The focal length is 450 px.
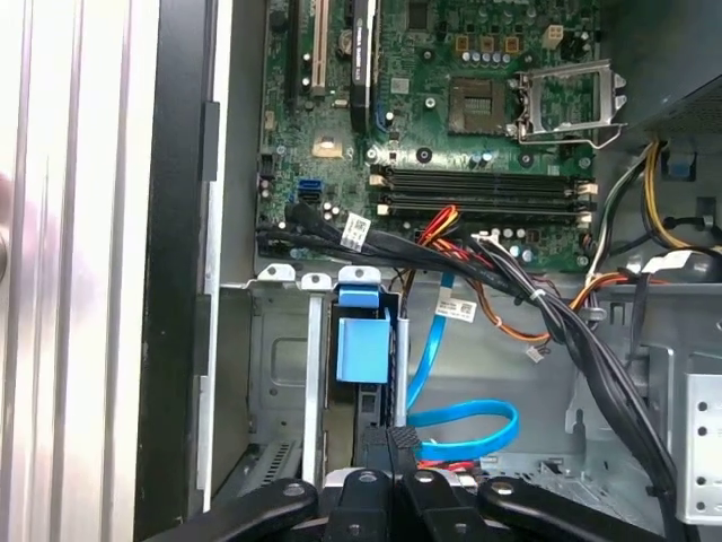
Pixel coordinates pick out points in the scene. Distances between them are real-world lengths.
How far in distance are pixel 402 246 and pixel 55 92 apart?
0.311 m

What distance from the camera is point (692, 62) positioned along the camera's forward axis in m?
0.243

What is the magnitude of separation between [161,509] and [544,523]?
13.9 centimetres

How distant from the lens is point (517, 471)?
1.082ft

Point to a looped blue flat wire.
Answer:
(507,428)

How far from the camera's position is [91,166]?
0.351m

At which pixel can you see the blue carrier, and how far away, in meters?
(363, 344), 0.187 meters

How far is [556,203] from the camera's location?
32.0 centimetres

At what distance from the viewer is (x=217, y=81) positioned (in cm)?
17.8

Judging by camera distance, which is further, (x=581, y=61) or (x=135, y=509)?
(x=581, y=61)

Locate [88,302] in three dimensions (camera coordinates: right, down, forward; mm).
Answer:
(-211, 20, 348)

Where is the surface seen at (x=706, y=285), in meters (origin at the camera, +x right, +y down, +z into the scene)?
(0.165, 0.004, 0.209)

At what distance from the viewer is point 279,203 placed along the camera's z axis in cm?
32.9

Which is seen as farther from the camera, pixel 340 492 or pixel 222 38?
pixel 222 38

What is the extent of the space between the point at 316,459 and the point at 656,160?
30.4 centimetres

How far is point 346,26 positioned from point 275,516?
1.096 feet

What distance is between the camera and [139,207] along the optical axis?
0.350 metres

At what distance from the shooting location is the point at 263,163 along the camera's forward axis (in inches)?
12.78

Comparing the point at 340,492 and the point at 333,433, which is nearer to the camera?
the point at 340,492
